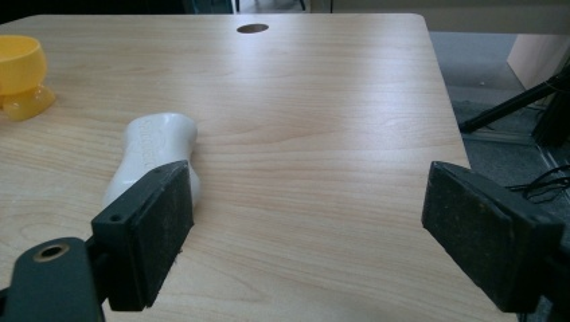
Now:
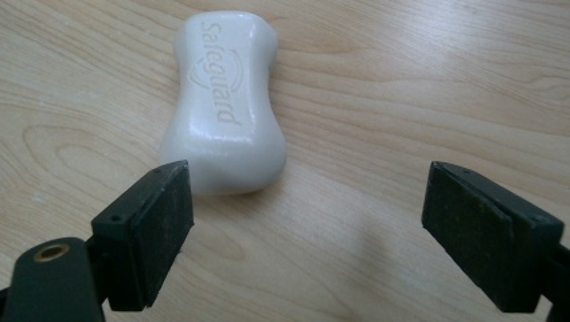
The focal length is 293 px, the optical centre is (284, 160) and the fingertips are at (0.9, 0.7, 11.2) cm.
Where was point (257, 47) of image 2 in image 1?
[177, 126]
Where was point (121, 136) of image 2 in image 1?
[77, 210]
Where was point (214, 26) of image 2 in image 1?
[147, 121]
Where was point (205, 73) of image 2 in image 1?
[138, 145]
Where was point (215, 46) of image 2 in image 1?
[147, 131]
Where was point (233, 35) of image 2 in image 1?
[159, 123]
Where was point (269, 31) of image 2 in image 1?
[187, 119]
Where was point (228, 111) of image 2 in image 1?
[153, 162]
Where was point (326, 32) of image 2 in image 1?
[236, 122]
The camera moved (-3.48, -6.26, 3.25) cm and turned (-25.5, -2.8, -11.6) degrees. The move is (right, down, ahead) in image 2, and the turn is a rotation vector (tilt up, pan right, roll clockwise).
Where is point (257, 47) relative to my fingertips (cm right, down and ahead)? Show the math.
In image 1: (177, 126)
Lens distortion: small
With the camera's turn undone = (177, 126) rotated by (25.5, 2.8, 11.6) degrees = (200, -46)
Shift in y = -46 - 47 = -93 px
Pixels from centre = -46 - 160 = -206 px
Depth = (focal length × move down - pixels from centre × move ahead) / shift = (293 × (-6.26) - (-206) × 3.25) / (-93) = (-1834.18 - (-669.5)) / (-93) = -1164.68 / (-93) = 12.5 cm
Right of the camera = (x - centre x) × depth / focal length = (257 - 284) × 12.5 / 293 = -1.2 cm
Down from the camera = (y - centre y) × depth / focal length = (47 - 160) × 12.5 / 293 = -4.8 cm
From the fingertips = (right, down, depth) - fingertips = (-1.2, -4.8, 12.5) - (0.9, 0.7, 11.2) = (-2.1, -5.5, 1.3) cm
Would closing now pinch that exact spot? no
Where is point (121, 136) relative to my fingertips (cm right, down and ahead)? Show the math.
In image 1: (77, 210)
Lens distortion: small
With the camera's turn undone = (77, 210) rotated by (25.5, 2.8, 11.6) degrees = (95, 35)
Shift in y = 35 - 136 = -101 px
Pixels from centre = 35 - 160 = -125 px
Depth = (focal length × move down - pixels from centre × move ahead) / shift = (293 × (-6.26) - (-125) × 3.25) / (-101) = (-1834.18 - (-406.25)) / (-101) = -1427.93 / (-101) = 14.1 cm
Right of the camera = (x - centre x) × depth / focal length = (121 - 284) × 14.1 / 293 = -7.8 cm
Down from the camera = (y - centre y) × depth / focal length = (136 - 160) × 14.1 / 293 = -1.2 cm
From the fingertips = (right, down, depth) - fingertips = (-7.8, -1.2, 14.1) - (0.9, 0.7, 11.2) = (-8.7, -1.9, 2.9) cm
Would closing now pinch that exact spot? no
